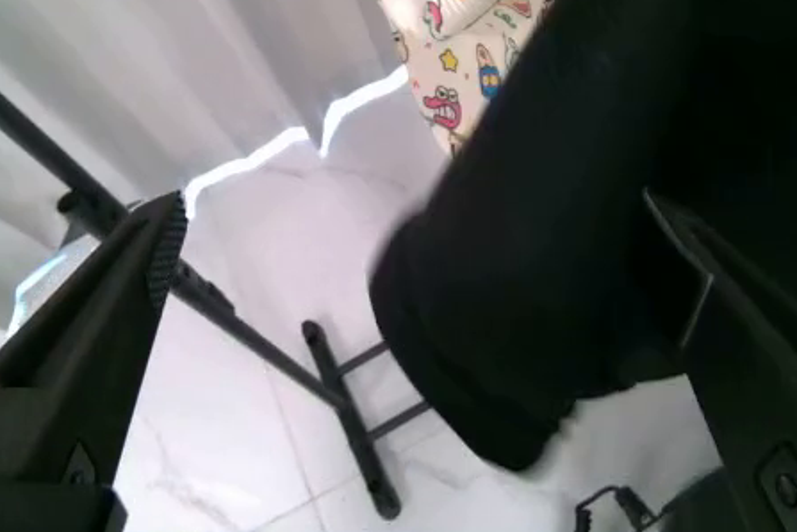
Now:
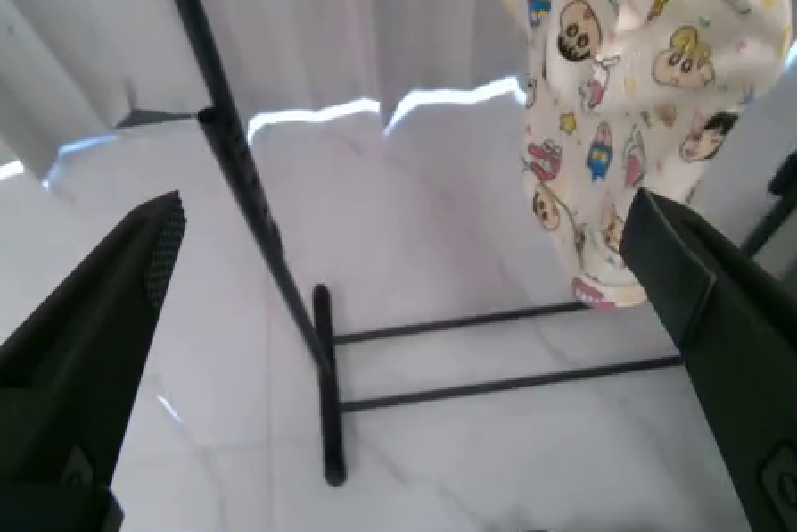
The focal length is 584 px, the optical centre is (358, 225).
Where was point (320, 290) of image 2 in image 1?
[308, 326]
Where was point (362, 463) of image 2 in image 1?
[411, 483]
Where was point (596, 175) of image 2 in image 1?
[480, 105]
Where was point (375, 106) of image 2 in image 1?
[302, 131]
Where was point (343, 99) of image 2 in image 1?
[268, 135]
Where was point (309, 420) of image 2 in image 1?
[344, 461]
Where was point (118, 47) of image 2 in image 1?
[28, 171]
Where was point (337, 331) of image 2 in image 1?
[340, 360]
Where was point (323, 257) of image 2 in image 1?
[301, 294]
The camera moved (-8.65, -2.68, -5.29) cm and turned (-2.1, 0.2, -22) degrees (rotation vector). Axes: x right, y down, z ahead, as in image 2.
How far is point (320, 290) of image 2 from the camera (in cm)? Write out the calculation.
Match in image 1: (308, 326)
Lens distortion: small
Corrected for the turn = (308, 326) rotated by (2.1, -0.2, 22) degrees = (276, 278)
Parallax in x = 276 - 320 = -44 px
Pixels from centre = 276 - 358 = -82 px
Depth = (focal length * move right - pixels from centre * move ahead) / parallax = (584 * (-8.65) - (-82) * (-5.29)) / (-44) = (-5051.6 - 433.78) / (-44) = -5485.38 / (-44) = 124.7 cm
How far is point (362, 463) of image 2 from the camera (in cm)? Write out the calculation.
Match in image 1: (411, 483)
Lens distortion: small
Corrected for the turn = (411, 483) rotated by (2.1, -0.2, 22) degrees = (313, 459)
Parallax in x = 313 - 362 = -49 px
Pixels from centre = 313 - 358 = -45 px
Depth = (focal length * move right - pixels from centre * move ahead) / parallax = (584 * (-8.65) - (-45) * (-5.29)) / (-49) = (-5051.6 - 238.05) / (-49) = -5289.65 / (-49) = 108.0 cm
